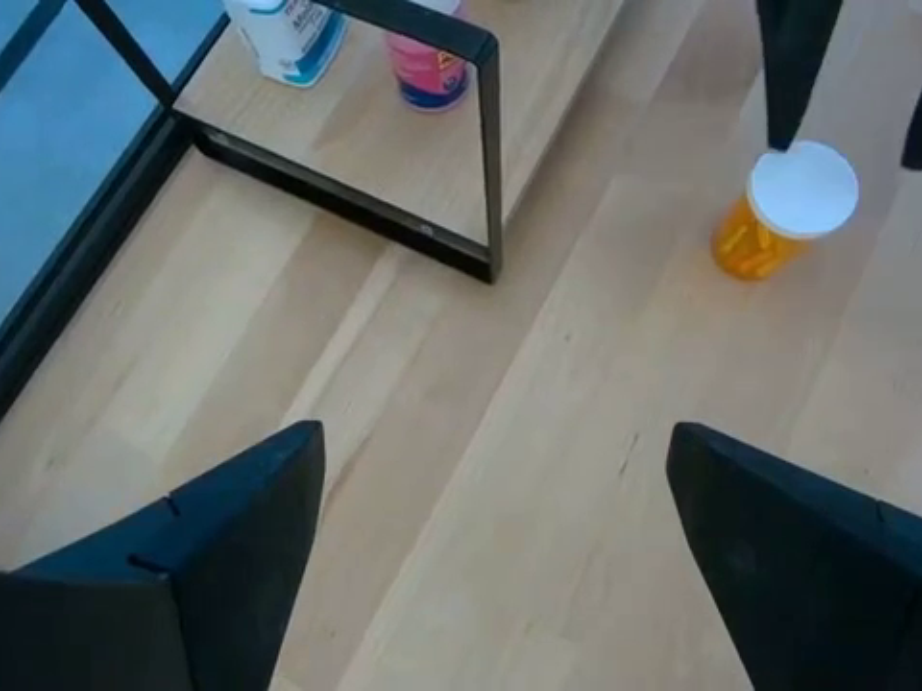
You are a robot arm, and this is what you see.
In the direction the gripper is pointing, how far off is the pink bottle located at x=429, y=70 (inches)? 8.6 inches
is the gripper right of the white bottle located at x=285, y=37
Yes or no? yes
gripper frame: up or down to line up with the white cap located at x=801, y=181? up
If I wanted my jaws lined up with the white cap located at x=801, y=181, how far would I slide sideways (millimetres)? right by 151 millimetres
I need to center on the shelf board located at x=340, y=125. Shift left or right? left
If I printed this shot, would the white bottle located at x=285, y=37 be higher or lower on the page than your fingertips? higher
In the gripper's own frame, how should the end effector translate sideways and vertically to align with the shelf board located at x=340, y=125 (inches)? left by 2.4 inches and up by 2.2 inches
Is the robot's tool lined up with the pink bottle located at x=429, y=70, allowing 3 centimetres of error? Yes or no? no
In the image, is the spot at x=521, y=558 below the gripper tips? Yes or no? yes
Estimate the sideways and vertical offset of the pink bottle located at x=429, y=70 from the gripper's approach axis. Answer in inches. left by 0.6 inches and up by 3.1 inches
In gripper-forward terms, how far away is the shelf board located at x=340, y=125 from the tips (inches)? 9.9 inches
